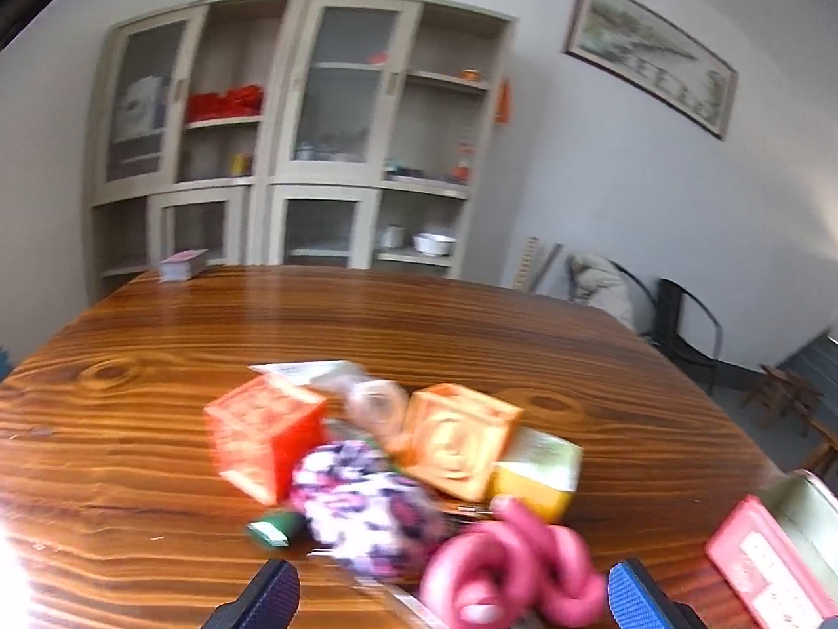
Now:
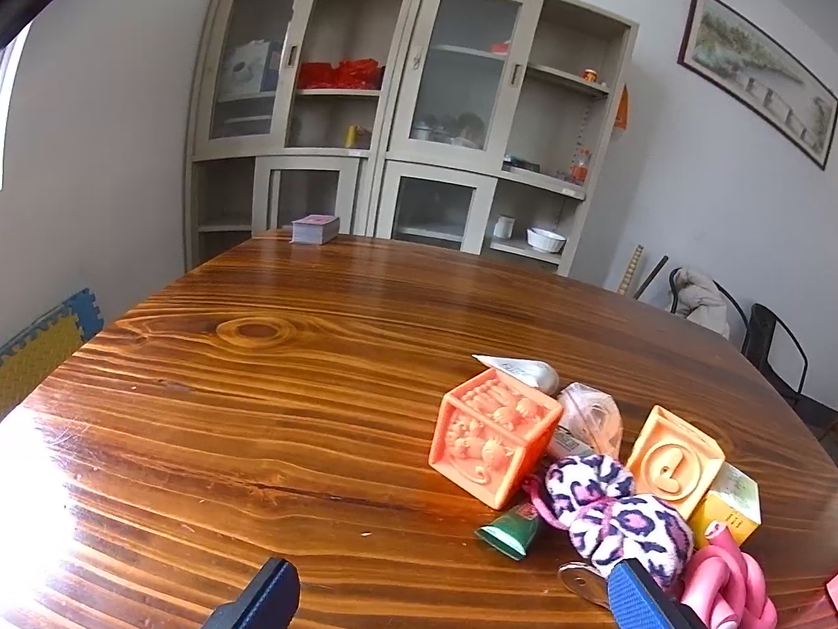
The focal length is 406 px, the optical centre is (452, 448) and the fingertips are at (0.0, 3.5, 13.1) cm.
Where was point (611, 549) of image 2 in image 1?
[337, 532]
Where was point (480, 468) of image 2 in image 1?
[250, 469]
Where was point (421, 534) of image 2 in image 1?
[202, 535]
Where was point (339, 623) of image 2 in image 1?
[127, 613]
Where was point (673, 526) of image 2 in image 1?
[401, 502]
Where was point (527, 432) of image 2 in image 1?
[275, 428]
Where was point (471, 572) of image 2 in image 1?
[240, 566]
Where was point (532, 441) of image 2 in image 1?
[282, 436]
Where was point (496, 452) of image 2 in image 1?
[255, 451]
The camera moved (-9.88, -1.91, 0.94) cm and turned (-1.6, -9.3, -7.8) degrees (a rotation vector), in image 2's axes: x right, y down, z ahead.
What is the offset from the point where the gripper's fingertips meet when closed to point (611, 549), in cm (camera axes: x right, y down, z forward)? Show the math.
Same point in image 1: (337, 532)
Lens distortion: too large to triangulate
Depth by eye ≈ 16.8 cm
Right of the camera ≈ 7.1 cm
Down from the camera ≈ 4.6 cm
Offset = (right, down, depth) - fingertips = (7.1, 4.6, 16.8) - (0.0, 3.5, 13.1) = (7.1, 1.1, 3.7) cm
If I closed now, would that point be between the fingertips? no
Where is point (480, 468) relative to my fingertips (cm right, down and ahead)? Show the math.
Same point in image 1: (250, 469)
Lens distortion: too large to triangulate
Depth by eye ≈ 22.6 cm
Right of the camera = (x - centre x) · depth / focal length = (480 - 452) · 22.6 / 406 = 1.6 cm
Down from the camera = (y - centre y) · depth / focal length = (468 - 448) · 22.6 / 406 = 1.1 cm
Offset = (right, down, depth) - fingertips = (1.6, 1.1, 22.6) - (0.0, 3.5, 13.1) = (1.6, -2.4, 9.5) cm
If I closed now, would that point be between the fingertips? no
